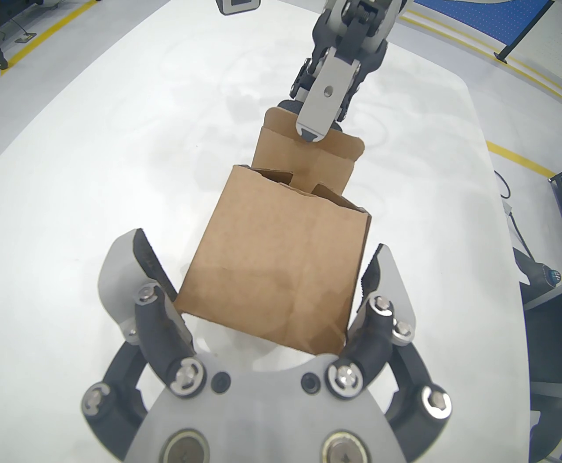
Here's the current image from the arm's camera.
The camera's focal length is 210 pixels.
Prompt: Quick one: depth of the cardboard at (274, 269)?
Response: 10.1 cm.

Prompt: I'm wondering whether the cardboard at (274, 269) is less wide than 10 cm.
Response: Yes.

